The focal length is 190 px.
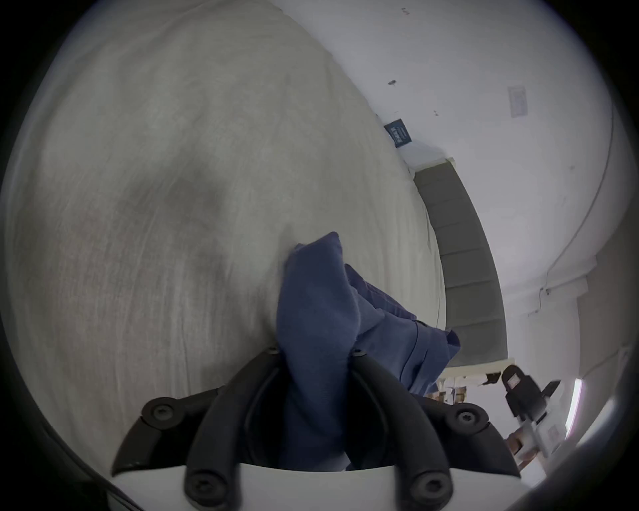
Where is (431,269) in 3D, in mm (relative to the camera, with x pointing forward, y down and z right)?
(640, 51, 425)

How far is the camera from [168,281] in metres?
0.063

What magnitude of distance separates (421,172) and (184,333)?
51.56 inches

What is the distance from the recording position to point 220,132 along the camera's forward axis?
92mm

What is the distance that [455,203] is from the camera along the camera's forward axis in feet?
2.610

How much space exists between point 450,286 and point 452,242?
0.211 meters

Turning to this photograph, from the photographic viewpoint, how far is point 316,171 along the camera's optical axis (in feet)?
0.553

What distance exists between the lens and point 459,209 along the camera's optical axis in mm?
769

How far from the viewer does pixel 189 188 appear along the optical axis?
7.6 centimetres

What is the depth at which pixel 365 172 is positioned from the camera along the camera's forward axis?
0.283 m

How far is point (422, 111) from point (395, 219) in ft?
3.069

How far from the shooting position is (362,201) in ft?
0.805

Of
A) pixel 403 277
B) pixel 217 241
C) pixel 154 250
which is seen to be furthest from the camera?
pixel 403 277

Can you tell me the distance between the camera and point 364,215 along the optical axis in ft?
0.788

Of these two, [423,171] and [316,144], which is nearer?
[316,144]

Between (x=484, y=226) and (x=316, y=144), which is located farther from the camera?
(x=484, y=226)

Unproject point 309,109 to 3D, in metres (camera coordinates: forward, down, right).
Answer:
(0.189, -0.183, -0.013)

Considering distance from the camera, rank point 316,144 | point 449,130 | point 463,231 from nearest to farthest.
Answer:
1. point 316,144
2. point 463,231
3. point 449,130

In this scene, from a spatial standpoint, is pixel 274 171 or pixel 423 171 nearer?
pixel 274 171

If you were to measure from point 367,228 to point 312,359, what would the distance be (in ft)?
0.620

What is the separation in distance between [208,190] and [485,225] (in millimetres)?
2253

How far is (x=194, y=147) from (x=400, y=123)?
1180 mm

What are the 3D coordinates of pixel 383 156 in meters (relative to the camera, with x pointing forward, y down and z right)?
(0.426, -0.256, 0.163)
